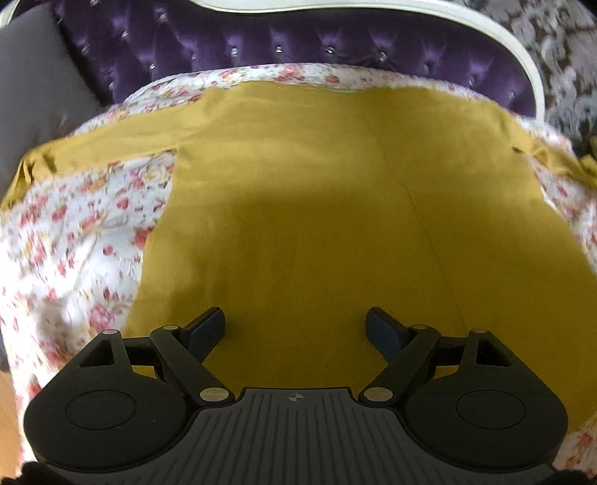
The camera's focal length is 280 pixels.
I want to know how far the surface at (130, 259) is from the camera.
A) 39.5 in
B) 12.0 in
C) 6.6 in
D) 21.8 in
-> C
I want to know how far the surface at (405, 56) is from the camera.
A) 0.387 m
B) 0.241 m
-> A
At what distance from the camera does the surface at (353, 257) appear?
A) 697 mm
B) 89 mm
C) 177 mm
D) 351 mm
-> C
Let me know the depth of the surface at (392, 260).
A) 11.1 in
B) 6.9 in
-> B
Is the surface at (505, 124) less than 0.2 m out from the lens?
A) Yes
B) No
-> B
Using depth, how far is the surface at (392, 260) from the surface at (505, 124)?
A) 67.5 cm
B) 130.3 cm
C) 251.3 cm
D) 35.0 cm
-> D
